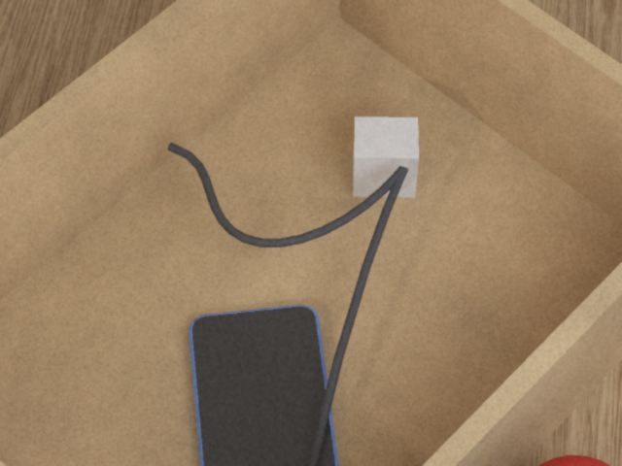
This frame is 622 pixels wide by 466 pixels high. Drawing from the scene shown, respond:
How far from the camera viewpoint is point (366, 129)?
92.5 centimetres

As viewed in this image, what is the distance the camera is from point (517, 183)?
955 mm

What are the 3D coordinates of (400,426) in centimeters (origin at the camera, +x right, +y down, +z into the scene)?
(5.0, 10.9, 87.1)

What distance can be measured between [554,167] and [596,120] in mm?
70

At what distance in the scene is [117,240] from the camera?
0.936 m

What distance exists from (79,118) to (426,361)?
0.240 metres

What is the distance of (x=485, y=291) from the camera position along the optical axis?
3.004 feet

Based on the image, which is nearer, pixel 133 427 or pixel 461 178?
pixel 133 427

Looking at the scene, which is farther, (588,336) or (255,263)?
(255,263)

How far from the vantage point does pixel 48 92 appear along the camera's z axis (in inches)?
39.25

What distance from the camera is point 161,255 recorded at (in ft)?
3.050

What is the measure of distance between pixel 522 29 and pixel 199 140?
0.716 ft

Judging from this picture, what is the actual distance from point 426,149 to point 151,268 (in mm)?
187

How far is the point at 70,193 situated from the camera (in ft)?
2.954

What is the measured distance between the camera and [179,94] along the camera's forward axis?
92.6cm

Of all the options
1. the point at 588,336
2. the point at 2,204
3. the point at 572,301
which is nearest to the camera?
the point at 588,336

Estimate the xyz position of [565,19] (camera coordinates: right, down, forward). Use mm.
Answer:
(168, -141, 1026)
